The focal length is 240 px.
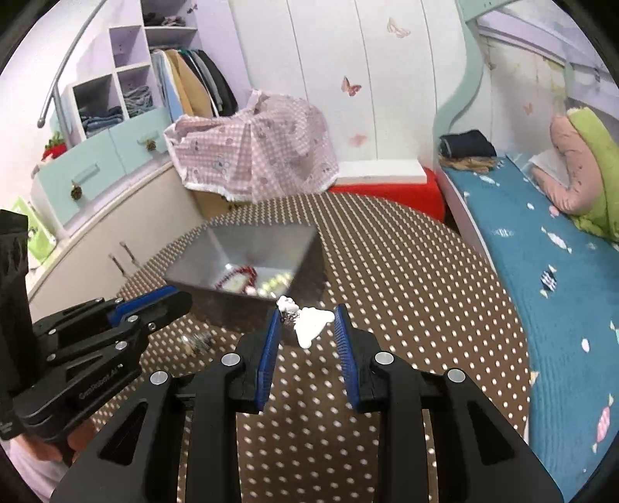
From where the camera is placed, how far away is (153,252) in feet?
2.88

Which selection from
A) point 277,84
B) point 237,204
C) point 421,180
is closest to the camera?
point 237,204

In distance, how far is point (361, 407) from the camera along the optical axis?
0.06 meters

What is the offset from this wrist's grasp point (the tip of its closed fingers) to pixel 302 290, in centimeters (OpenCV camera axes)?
(-0.3, -1.0, 6.6)

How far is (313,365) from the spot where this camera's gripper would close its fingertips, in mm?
84

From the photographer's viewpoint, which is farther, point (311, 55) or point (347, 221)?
point (311, 55)

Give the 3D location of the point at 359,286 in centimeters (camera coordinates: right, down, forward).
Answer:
(5.7, 3.0, 25.0)

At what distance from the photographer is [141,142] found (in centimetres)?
82.5

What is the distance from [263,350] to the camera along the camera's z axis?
0.09 meters

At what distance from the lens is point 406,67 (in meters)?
0.99

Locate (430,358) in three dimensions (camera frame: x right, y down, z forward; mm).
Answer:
(106, 85, 170)

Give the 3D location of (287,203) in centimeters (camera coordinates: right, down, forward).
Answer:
(-3.3, -10.1, 43.4)

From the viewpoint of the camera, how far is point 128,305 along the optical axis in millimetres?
130

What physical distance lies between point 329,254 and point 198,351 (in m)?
0.19

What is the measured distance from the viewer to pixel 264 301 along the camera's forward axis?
0.17m

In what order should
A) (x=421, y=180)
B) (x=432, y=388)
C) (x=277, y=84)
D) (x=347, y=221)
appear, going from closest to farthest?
(x=432, y=388) < (x=347, y=221) < (x=421, y=180) < (x=277, y=84)

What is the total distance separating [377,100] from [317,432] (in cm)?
157.0

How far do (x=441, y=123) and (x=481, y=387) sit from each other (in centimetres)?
152.6

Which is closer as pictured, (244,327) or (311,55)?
(244,327)

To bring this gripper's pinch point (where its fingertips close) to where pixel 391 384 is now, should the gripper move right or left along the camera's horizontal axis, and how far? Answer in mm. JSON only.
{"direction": "right", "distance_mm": 25}

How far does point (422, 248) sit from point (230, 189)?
81.9 cm

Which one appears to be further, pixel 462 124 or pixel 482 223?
pixel 462 124

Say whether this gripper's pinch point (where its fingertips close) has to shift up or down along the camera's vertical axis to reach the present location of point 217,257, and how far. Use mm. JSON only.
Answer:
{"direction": "up", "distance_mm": 38}

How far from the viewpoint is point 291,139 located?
3.282ft

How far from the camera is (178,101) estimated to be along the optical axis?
900mm

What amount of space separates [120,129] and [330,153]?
3.706ft

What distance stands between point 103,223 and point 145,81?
32.62 inches
